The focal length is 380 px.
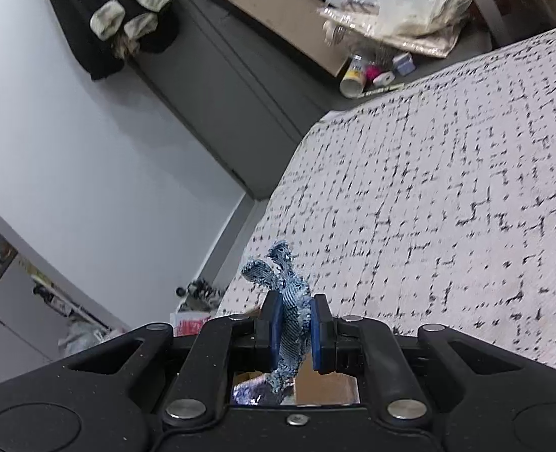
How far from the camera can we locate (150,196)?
1.550 m

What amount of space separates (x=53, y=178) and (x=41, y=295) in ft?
1.908

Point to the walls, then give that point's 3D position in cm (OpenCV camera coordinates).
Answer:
(95,160), at (-74.1, -25.9, 138.7)

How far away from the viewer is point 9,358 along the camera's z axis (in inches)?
72.63

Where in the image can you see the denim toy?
[287, 311]

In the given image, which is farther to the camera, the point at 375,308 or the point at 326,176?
the point at 326,176

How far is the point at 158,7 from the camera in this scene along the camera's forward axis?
1136mm

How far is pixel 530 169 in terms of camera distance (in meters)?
0.345

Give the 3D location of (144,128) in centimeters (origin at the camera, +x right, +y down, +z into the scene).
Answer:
(-59.9, -42.5, 156.6)

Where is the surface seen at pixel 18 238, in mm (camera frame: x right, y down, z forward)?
(-957, 55, 1150)

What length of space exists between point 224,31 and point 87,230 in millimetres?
922

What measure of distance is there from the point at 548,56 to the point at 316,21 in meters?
0.714

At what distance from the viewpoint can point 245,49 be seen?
1313 millimetres

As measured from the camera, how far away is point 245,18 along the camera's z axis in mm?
858

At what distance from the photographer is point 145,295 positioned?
1456 mm

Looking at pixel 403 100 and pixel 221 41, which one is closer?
pixel 403 100

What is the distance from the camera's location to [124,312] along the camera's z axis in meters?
1.379

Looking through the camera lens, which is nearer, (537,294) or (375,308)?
(537,294)

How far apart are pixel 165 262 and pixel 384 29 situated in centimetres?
122.4
